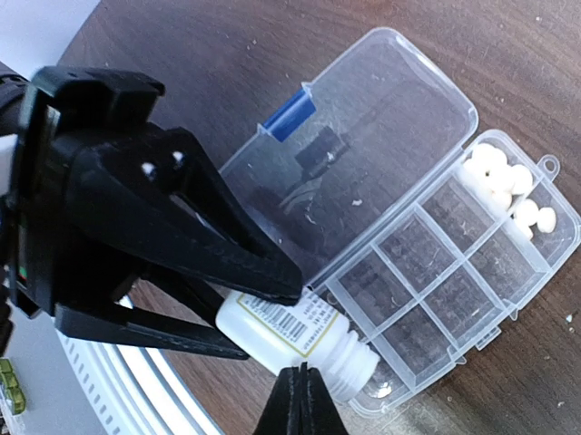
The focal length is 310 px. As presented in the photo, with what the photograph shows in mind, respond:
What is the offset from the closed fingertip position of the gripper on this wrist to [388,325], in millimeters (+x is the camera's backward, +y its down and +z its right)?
(-38, -4, 41)

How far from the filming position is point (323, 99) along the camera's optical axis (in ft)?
0.525

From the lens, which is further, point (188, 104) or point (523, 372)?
point (188, 104)

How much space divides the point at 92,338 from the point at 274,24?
0.685 feet

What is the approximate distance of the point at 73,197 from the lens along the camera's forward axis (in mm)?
66

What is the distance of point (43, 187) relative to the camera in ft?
0.220

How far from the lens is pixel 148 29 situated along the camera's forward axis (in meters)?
0.247

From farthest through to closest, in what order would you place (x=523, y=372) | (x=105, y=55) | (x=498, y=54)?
(x=105, y=55)
(x=498, y=54)
(x=523, y=372)

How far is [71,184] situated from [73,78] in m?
0.030

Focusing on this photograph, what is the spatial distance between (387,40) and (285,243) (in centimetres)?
12.8

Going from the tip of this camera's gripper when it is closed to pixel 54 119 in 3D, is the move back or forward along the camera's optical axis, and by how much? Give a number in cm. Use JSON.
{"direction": "back", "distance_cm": 2.8}

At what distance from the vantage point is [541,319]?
104mm

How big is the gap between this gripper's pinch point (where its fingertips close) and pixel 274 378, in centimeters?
6.7

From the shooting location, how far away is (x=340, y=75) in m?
0.158

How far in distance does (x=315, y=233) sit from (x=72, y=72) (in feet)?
0.405

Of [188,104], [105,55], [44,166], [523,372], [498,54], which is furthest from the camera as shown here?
[105,55]

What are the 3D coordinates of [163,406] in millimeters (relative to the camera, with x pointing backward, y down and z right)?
(-173, 134, -92)

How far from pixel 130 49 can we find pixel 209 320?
0.284 meters

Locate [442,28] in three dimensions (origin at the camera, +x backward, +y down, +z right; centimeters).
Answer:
(-13.9, -10.7, 8.4)

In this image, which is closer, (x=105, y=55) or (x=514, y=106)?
(x=514, y=106)

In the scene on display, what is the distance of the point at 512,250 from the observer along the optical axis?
111 mm

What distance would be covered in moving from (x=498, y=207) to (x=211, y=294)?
0.131 m

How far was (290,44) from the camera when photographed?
176 millimetres

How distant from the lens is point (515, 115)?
120mm

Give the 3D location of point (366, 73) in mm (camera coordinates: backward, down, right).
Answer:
(-153, -77, 39)

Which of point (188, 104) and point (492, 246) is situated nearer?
point (492, 246)

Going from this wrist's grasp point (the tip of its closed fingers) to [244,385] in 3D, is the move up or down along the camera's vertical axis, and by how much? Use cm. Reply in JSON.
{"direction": "down", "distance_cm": 4.2}
